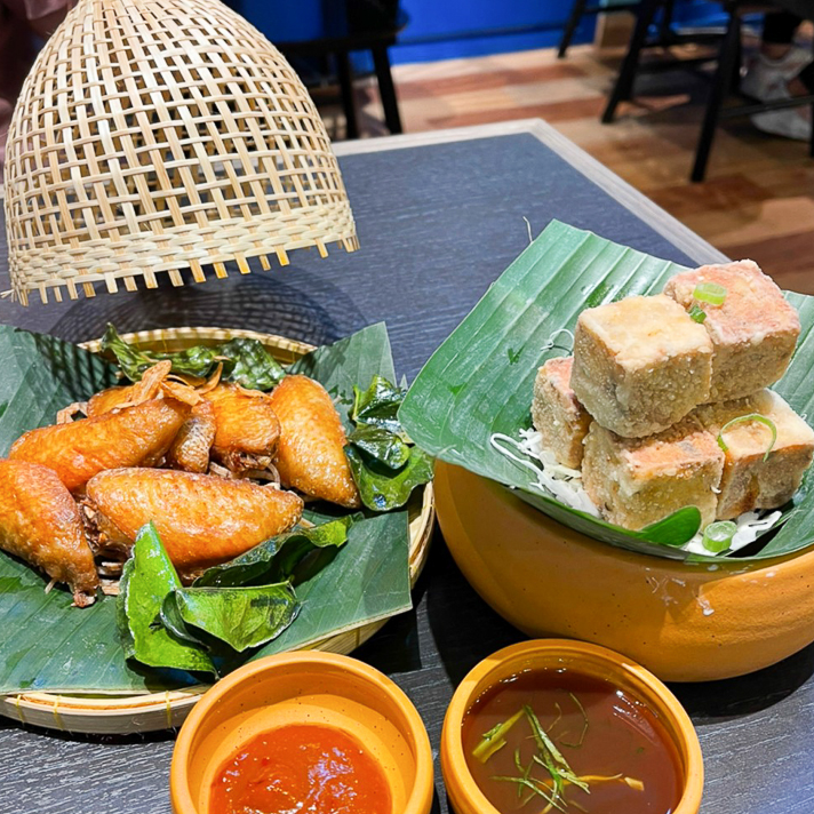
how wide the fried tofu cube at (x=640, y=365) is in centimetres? 4.9 centimeters
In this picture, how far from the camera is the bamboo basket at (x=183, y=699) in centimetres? 47.8 centimeters
